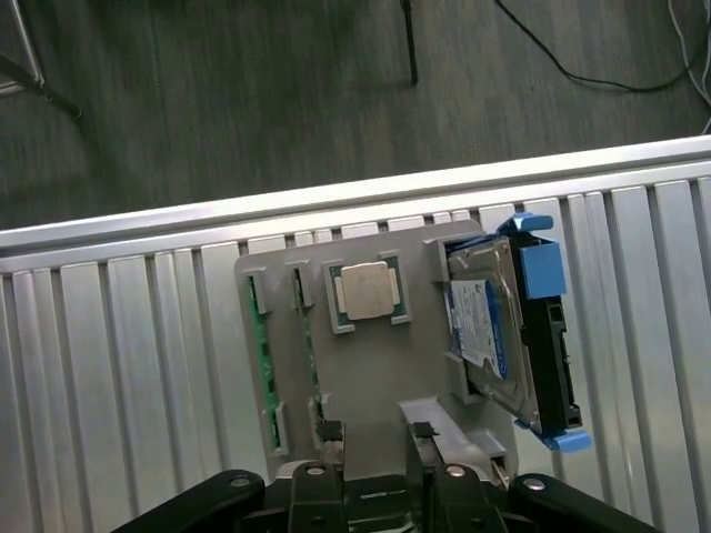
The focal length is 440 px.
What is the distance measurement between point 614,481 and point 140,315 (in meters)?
0.428

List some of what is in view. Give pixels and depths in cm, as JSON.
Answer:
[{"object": "square shiny chip", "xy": [367, 291], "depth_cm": 34.9}, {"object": "silver drive", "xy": [490, 321], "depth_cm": 26.0}, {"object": "ram", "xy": [263, 362], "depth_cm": 34.1}, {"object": "grey holder", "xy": [367, 378], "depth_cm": 36.0}]

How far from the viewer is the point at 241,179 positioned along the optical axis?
1.213m

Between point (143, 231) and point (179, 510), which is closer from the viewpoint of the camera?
point (179, 510)

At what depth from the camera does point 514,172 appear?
37.9 centimetres

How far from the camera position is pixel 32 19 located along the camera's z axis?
121.7 centimetres

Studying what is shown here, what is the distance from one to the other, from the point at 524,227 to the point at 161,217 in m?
0.292

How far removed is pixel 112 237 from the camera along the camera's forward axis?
1.212ft

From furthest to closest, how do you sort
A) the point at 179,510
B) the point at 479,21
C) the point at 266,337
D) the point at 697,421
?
the point at 479,21 > the point at 697,421 > the point at 266,337 > the point at 179,510

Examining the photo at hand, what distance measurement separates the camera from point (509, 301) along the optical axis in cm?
22.6

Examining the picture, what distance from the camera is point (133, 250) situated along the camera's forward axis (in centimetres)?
36.6

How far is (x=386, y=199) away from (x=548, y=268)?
7.48 inches

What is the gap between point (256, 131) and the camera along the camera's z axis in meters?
1.222

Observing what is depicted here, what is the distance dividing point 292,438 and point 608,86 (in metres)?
1.403

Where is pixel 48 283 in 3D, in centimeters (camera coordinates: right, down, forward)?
(-25.6, 1.0, 36.2)

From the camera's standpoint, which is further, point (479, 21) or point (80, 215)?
point (479, 21)

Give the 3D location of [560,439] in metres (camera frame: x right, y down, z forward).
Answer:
(0.099, 0.081, 0.208)

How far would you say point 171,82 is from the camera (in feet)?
3.999
